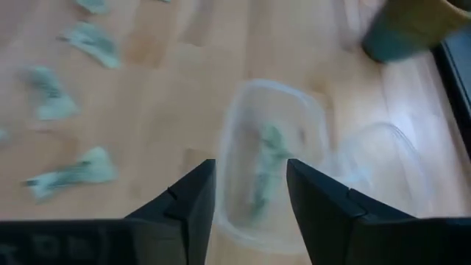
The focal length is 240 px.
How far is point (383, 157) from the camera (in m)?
0.300
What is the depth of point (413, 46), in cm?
32.6
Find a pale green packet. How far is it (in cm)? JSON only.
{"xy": [87, 37], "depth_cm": 24.1}
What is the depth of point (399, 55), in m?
0.346
